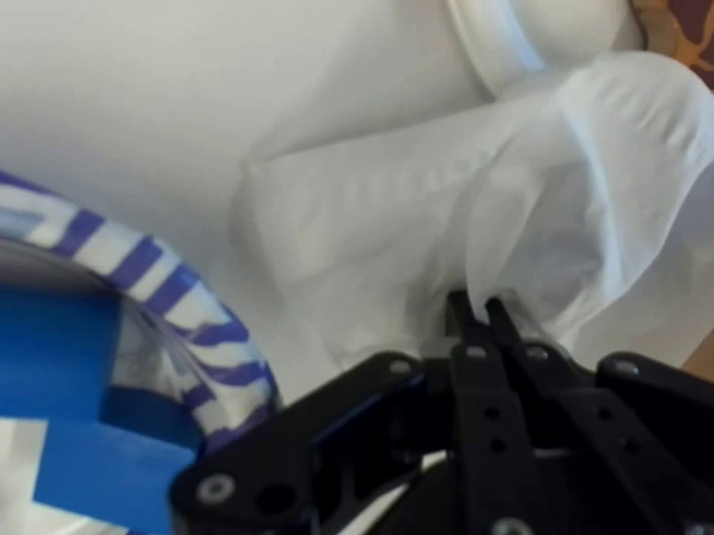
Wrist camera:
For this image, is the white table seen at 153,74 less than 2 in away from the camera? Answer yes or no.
no
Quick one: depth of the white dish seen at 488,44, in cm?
roughly 13 cm
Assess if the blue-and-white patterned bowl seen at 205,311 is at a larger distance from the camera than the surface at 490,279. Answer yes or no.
no
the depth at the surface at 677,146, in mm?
roughly 148 mm
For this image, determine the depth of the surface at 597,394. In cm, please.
roughly 10 cm
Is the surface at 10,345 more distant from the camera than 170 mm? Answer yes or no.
no
